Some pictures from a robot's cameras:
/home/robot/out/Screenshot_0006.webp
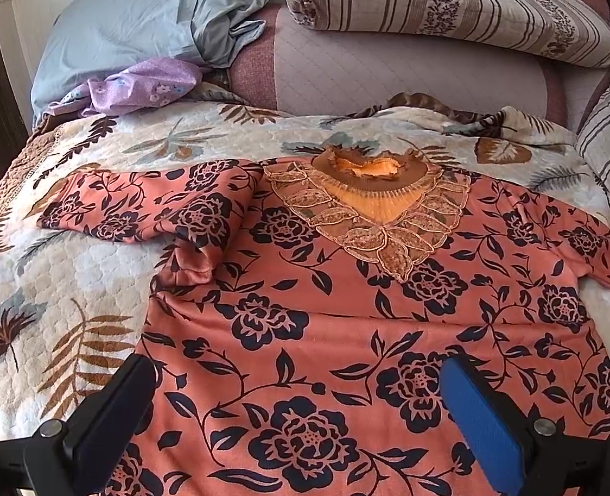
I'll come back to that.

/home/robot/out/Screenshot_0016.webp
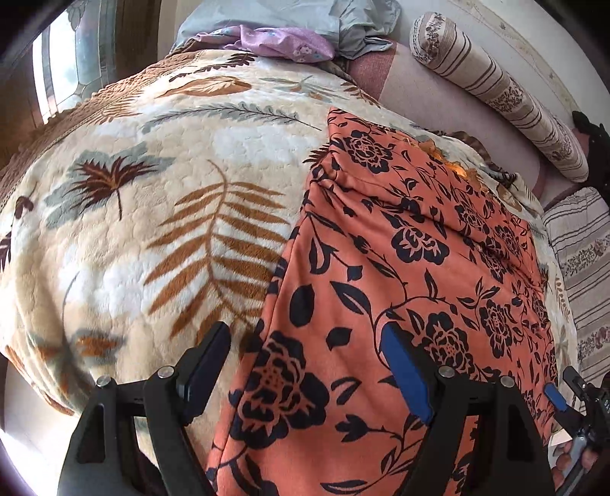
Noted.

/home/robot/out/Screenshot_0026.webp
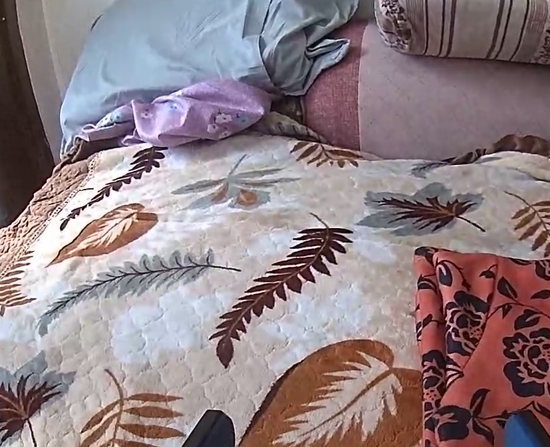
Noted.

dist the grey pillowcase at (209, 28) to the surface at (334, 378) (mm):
662
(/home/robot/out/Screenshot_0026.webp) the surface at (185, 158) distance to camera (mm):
655
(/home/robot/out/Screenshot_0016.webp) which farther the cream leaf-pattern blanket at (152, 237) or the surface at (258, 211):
surface at (258, 211)
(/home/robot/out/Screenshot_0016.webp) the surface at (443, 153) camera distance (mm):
401
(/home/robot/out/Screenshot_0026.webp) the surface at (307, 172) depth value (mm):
593
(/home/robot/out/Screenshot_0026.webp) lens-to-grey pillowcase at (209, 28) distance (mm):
704
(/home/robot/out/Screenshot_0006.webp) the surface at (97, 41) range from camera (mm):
547
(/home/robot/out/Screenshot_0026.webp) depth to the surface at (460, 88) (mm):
578
